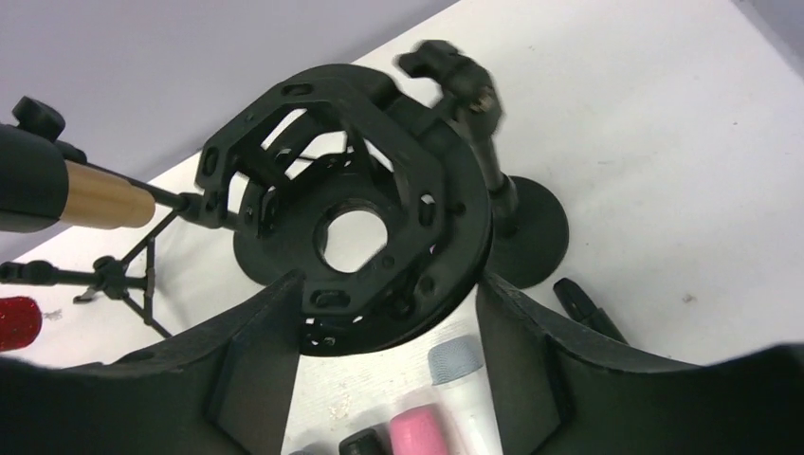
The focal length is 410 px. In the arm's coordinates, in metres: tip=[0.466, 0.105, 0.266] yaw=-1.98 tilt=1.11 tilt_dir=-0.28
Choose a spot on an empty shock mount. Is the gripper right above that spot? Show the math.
Empty shock mount: pixel (360, 223)
Where the gripper would land: (390, 277)
Offset right in the image ≈ -0.108 m
Offset up in the image ≈ 0.085 m
Image right, in the arm's axes = (cos(yaw), sin(yaw)) = (cos(-1.98), sin(-1.98)) = (-0.398, -0.917)
Image up, in the arm's axes = (-sin(yaw), cos(yaw)) = (0.917, -0.398)
Move = offset right * image right + offset up * image up = -0.108 * (-0.398, -0.917) + 0.085 * (0.917, -0.398) = (0.121, 0.065) m
Target = tip + move = (0.466, 0.105) + (0.121, 0.065) = (0.587, 0.170) m
Length of the move = sqrt(0.121^2 + 0.065^2) = 0.137 m
Lined up (within 0.02 m)? 0.137 >= 0.02, so no
